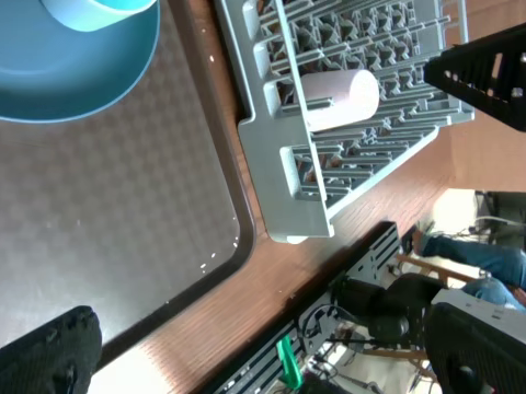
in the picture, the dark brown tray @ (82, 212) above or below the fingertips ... above
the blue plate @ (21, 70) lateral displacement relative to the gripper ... 185 mm to the left
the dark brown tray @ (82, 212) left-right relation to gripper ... left
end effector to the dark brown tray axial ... 203 mm
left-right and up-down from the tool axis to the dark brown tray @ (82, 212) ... 155 mm to the left / 77 mm down
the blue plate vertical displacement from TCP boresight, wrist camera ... 40 mm up
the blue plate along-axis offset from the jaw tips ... 219 mm
